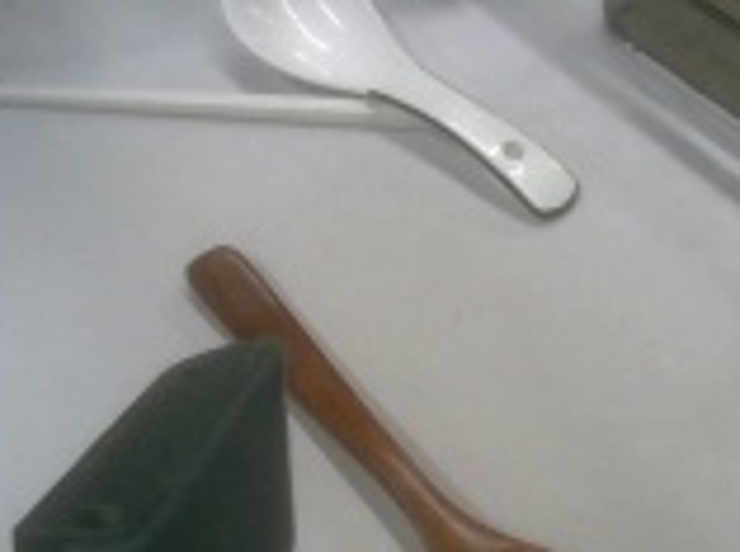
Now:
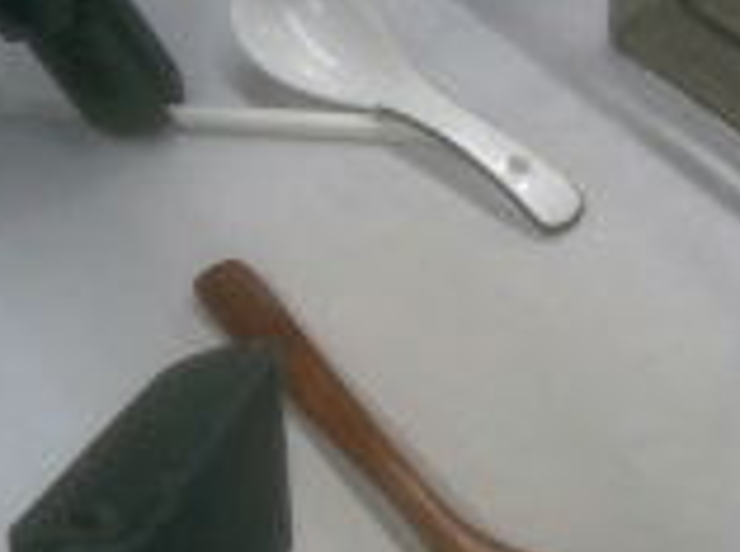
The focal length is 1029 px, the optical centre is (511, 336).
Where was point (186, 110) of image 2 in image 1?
[177, 97]
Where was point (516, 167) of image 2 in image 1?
[510, 152]
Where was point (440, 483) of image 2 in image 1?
[434, 471]
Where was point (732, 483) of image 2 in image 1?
[728, 470]
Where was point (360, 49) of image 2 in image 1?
[353, 34]
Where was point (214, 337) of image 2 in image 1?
[209, 327]
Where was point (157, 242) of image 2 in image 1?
[149, 230]
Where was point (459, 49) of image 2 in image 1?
[453, 33]
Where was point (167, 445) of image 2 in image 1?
on the gripper
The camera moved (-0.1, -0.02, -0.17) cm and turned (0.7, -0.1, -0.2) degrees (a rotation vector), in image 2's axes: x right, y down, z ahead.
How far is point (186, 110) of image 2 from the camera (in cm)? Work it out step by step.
Match in image 1: (177, 97)
Lens distortion: small
Without the rotation = (177, 97) rotated by (-0.7, 0.1, 0.2) degrees = (181, 109)
Disparity in x = 181 − 186 = -5 px, too small to triangulate
Estimated depth ≈ 31.7 cm
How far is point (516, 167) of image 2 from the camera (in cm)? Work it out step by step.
Match in image 1: (510, 152)
Lens distortion: small
Without the rotation = (510, 152) rotated by (-0.7, 0.1, 0.2) degrees = (512, 165)
Disparity in x = 512 − 516 = -4 px, too small to triangulate
Estimated depth ≈ 29.5 cm
